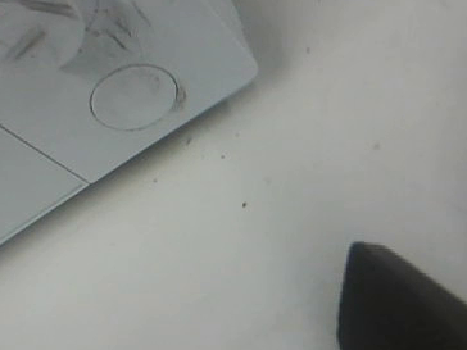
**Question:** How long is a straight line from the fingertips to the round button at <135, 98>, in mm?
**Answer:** Looks like 141 mm.

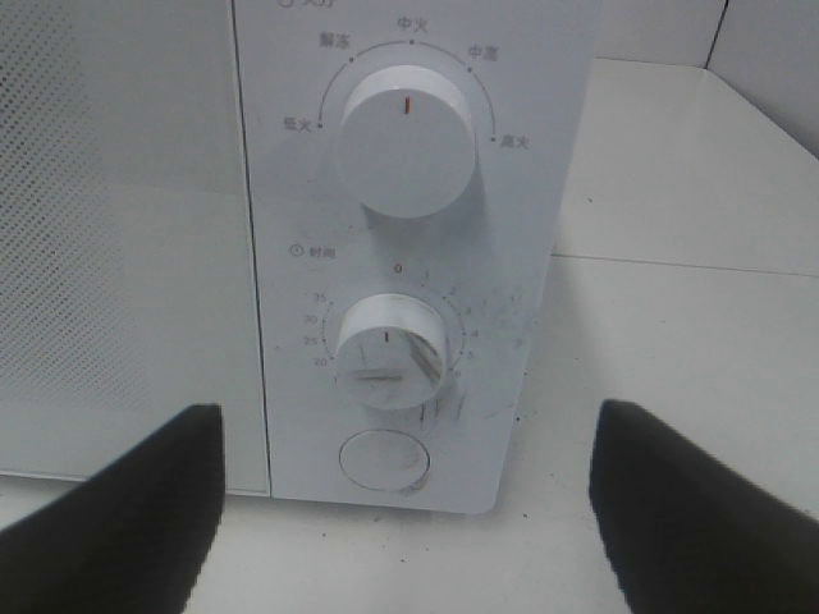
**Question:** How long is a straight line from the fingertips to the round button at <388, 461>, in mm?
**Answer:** Looks like 139 mm.

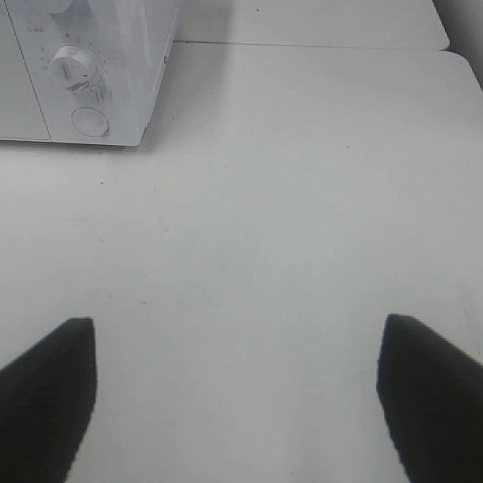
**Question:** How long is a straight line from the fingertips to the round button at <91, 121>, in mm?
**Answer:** Looks like 430 mm.

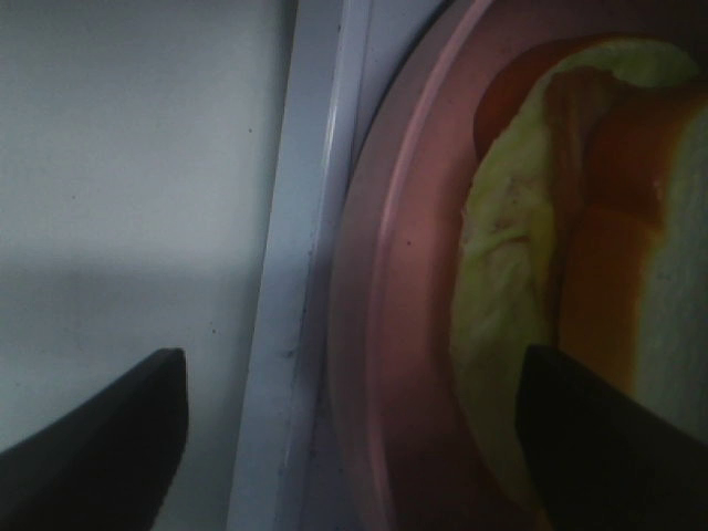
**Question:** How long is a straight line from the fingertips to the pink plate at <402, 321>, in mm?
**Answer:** Looks like 27 mm.

